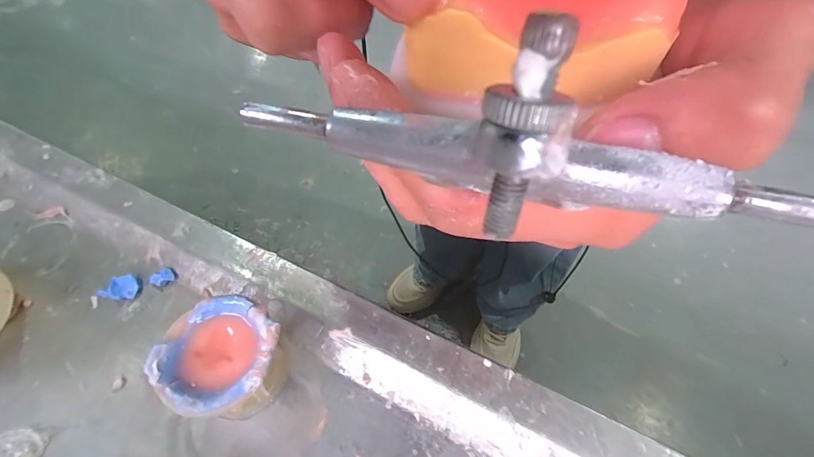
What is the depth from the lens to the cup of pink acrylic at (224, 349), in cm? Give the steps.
Edges: (144, 365), (287, 365)
Actual span parallel to the image plane: about 6.1 cm
Apparent span = 287 - 144 = 143 px
Focal length: about 390 px
Distance from the camera = focal length * actual span / apparent span = 390 * 6.1 / 143 = 16.6 cm
